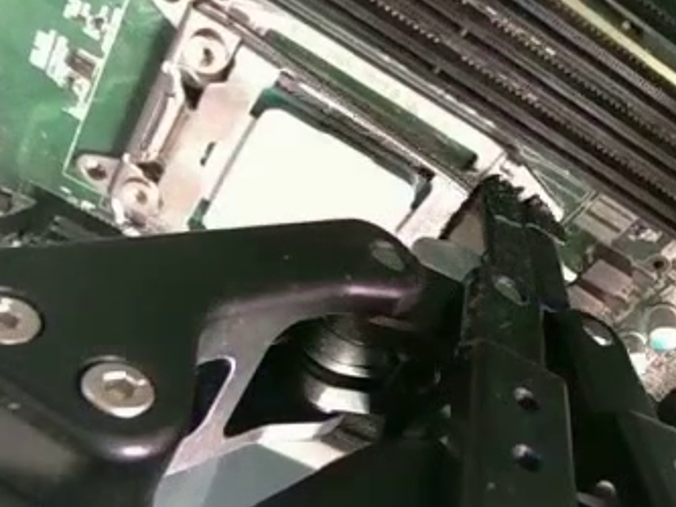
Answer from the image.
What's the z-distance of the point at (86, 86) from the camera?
19.2 cm
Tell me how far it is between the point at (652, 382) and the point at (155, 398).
17.5 cm
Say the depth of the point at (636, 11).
15.0 cm
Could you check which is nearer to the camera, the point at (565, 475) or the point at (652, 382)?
the point at (565, 475)
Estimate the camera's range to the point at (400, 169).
18.0 cm
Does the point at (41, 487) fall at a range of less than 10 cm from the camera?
yes
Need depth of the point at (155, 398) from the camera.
7.3 cm
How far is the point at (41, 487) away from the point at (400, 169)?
12.3 cm
